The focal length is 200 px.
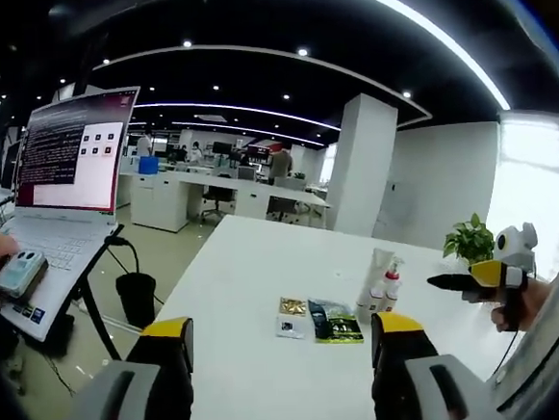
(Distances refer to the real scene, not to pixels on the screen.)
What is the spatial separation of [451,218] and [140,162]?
4213mm

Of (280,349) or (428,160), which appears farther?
(428,160)

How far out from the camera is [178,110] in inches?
176.61

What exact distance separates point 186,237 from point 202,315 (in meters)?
2.309

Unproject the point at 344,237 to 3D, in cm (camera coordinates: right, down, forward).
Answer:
(38.5, 15.8, 114.6)

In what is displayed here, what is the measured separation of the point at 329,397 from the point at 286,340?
14.8 cm

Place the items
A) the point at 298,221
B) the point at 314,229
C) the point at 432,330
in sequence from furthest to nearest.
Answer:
the point at 298,221 > the point at 314,229 > the point at 432,330

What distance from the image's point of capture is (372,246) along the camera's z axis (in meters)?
1.085

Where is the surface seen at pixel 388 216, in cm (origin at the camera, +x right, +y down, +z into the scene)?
(196.7, 8.5, 331.1)

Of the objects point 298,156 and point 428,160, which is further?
point 298,156

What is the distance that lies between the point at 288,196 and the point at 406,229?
199.1 centimetres

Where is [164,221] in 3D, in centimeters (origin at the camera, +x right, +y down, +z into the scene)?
(-151.5, 12.2, 236.2)

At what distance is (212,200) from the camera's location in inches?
141.31

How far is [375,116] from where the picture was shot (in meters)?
2.497

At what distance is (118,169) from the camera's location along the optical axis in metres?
0.254

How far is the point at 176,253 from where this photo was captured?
1.943 meters

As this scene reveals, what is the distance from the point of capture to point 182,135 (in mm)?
4721

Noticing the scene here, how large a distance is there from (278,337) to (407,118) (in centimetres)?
376.4

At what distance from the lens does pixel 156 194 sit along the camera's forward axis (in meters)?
2.268

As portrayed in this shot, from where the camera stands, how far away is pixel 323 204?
2577 mm

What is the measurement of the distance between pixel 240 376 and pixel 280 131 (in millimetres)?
5091

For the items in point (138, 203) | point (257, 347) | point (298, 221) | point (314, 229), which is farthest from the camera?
point (298, 221)

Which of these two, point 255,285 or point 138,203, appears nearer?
point 255,285
